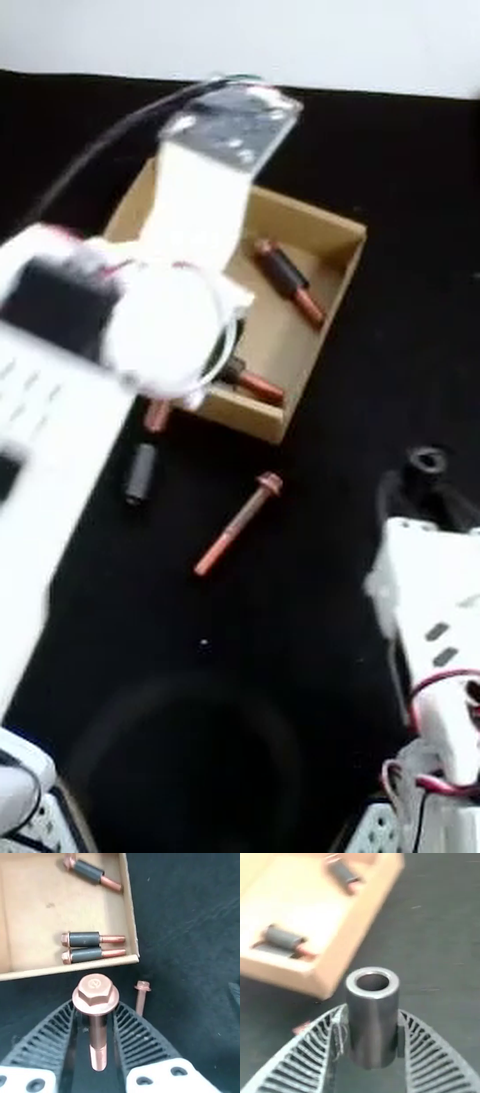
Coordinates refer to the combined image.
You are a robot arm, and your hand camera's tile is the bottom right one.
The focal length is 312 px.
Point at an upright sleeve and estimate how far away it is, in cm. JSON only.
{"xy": [372, 1003], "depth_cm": 10.9}
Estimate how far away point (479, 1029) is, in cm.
20.8
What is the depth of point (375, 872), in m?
0.280
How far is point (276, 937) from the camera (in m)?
0.284
